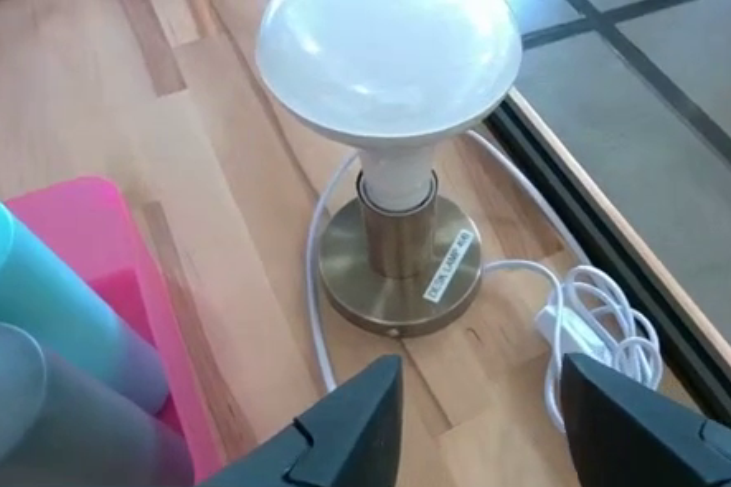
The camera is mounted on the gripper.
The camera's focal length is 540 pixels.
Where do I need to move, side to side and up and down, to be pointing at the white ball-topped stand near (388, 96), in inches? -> left: 1.1 inches / up: 2.1 inches
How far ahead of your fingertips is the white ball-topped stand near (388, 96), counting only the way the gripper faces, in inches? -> about 3.5 inches
